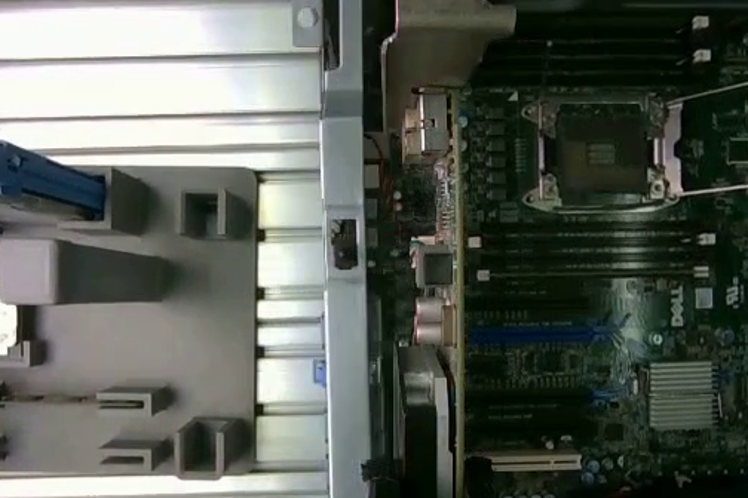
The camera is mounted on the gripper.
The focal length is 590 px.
Moving leftward in the image from the processor chip at (x=604, y=156), is the gripper heading away from or toward the silvery mounting bracket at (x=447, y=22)?
toward
A horizontal scan of the image sees the silvery mounting bracket before the processor chip at (x=604, y=156). At which edge, right or left, does the scan finish?
right
If depth is the z coordinate along the optical axis, pointing away from the lens, is the depth of the processor chip at (x=604, y=156) lower than that of the silvery mounting bracket?
no
